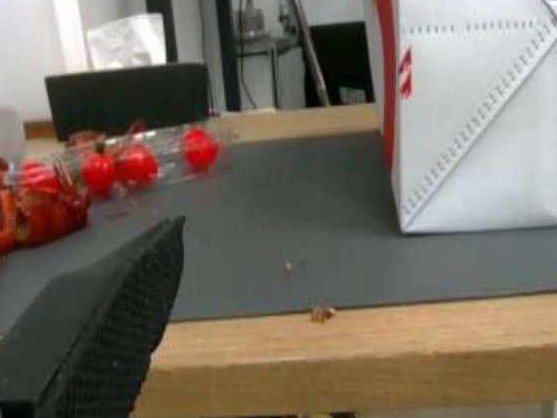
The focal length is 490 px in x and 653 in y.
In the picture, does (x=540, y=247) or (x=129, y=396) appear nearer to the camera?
(x=129, y=396)

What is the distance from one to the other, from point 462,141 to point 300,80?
104.08 inches

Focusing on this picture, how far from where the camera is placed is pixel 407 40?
0.278m

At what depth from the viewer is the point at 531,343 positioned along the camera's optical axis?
194 millimetres

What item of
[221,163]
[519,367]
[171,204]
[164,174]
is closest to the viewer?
[519,367]

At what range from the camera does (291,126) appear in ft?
2.353

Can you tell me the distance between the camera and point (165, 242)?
4.42 inches

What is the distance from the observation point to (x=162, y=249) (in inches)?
4.34

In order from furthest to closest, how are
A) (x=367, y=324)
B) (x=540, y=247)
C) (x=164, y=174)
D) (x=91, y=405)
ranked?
(x=164, y=174), (x=540, y=247), (x=367, y=324), (x=91, y=405)

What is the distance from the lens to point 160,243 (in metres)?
0.110

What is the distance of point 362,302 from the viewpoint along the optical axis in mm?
244

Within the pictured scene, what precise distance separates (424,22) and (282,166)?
0.811 feet

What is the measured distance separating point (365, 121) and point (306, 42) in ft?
6.899

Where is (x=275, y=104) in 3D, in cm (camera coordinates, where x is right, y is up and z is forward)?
(-0.5, 31.2, 197.3)

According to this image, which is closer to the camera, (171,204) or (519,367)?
(519,367)

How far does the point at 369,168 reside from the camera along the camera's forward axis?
1.495 ft

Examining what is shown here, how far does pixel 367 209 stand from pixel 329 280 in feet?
0.331

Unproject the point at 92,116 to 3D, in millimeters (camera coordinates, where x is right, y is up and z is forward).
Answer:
(-287, 108, 806)

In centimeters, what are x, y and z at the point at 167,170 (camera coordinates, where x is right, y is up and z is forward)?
(-10.8, 2.8, 50.3)

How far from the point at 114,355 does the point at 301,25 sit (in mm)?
2702

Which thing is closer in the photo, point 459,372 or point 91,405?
point 91,405

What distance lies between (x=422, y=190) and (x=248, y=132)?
17.02 inches

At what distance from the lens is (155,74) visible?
0.786m
